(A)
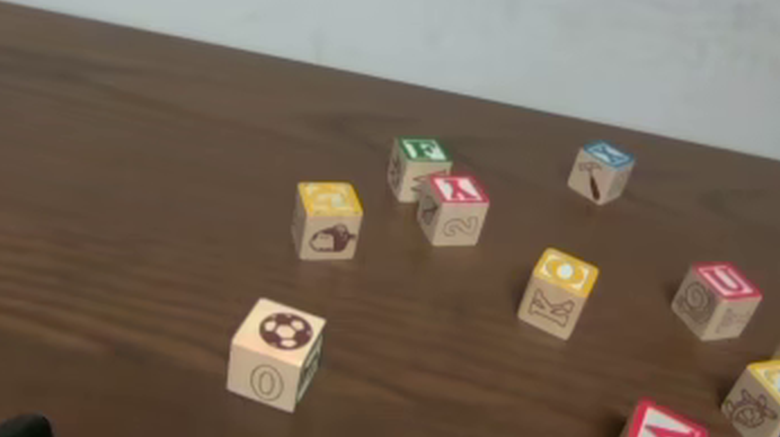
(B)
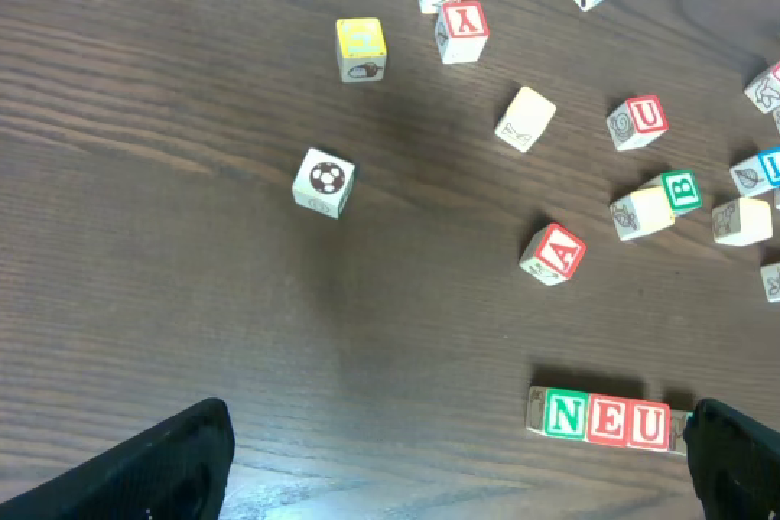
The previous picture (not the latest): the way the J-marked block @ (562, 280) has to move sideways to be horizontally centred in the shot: left.
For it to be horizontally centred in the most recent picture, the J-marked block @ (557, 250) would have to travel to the left.
